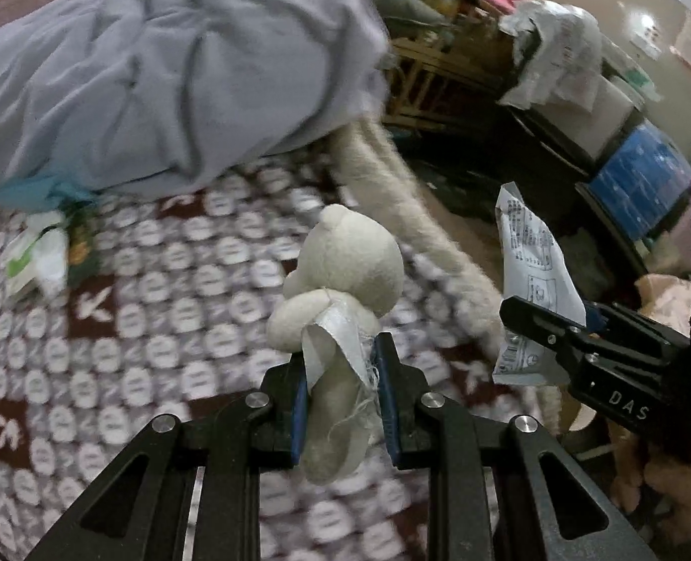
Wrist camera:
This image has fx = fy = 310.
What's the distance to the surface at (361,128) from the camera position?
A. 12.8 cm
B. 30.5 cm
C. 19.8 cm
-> B. 30.5 cm
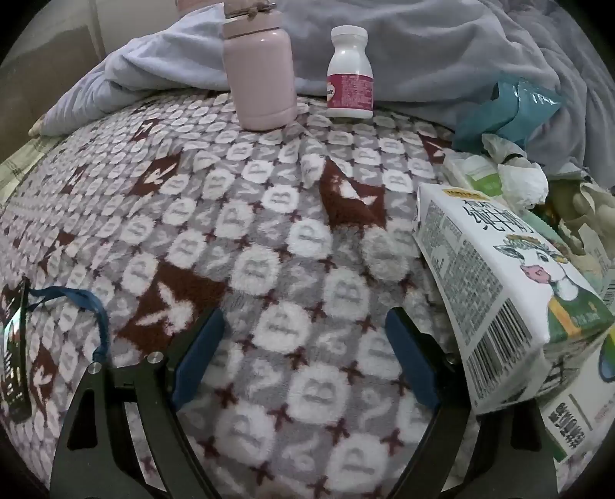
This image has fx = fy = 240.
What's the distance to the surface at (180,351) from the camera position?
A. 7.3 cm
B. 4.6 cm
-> A. 7.3 cm
